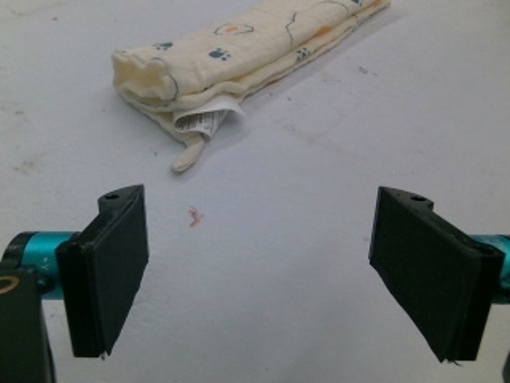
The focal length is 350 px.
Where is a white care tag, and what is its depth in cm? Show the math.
Position in the image: (200, 120)
Opposite edges: (178, 130), (239, 107)
Apparent size = √((239 − 178)² + (130 − 107)²) = 65 px
Actual size ≈ 4.1 cm
Distance = focal length × actual size ÷ apparent size = 350 × 4.1 ÷ 65 = 22.1 cm
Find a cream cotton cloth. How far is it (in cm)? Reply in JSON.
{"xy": [225, 59], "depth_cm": 22.6}
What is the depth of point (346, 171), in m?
0.203
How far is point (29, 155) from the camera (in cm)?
20.9
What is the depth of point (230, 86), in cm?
22.4
